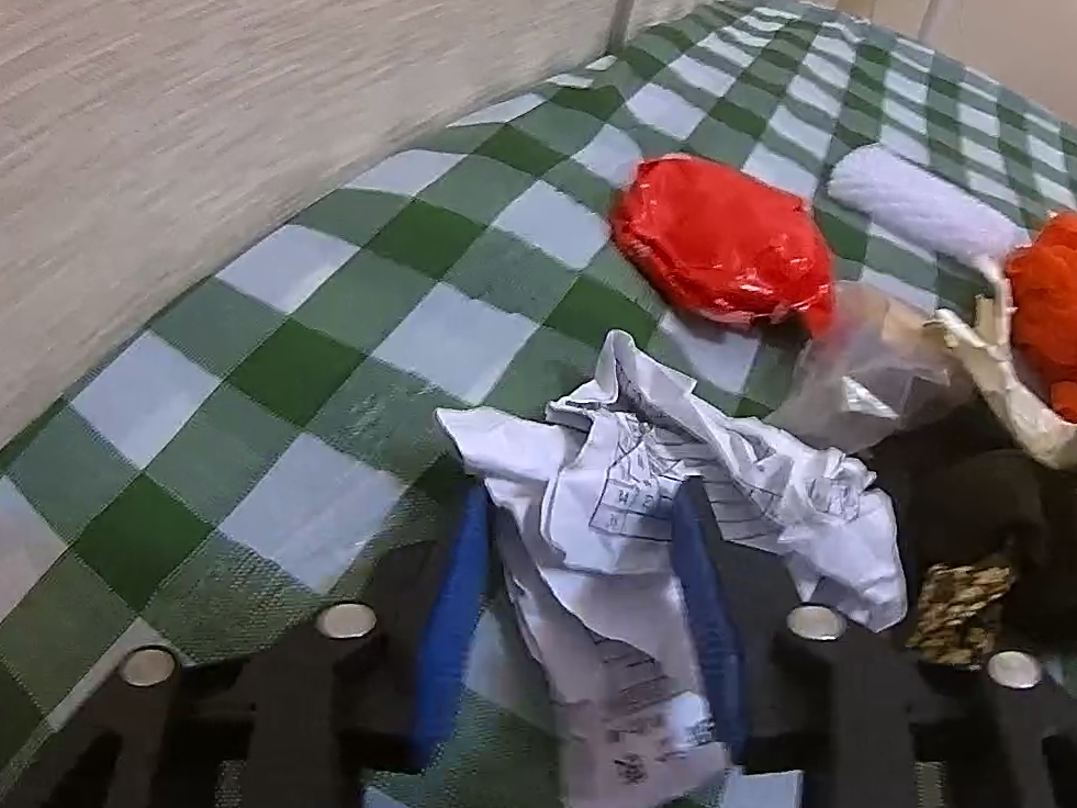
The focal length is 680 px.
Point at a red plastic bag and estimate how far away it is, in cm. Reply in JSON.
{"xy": [727, 246], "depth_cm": 20.4}
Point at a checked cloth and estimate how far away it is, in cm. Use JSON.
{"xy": [233, 469], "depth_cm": 13.4}
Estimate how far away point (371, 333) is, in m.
0.17
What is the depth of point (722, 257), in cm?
20.3
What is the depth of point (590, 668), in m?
0.11
